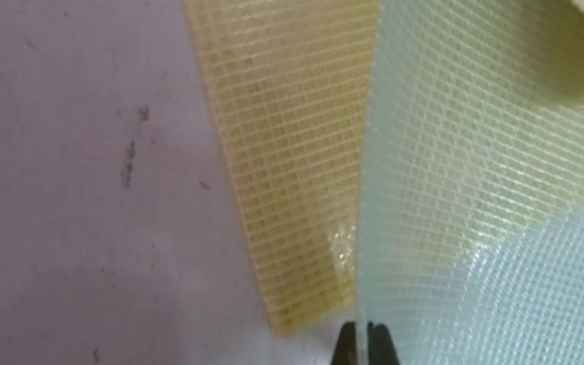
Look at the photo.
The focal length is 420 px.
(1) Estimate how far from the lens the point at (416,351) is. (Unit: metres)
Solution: 0.122 m
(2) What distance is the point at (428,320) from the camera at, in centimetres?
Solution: 12.0 cm
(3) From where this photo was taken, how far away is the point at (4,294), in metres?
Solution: 0.104 m
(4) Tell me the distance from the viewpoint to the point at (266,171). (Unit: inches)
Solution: 4.1 in
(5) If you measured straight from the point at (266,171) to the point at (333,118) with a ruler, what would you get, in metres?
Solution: 0.020 m
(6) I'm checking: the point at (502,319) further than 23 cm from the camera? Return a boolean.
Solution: False
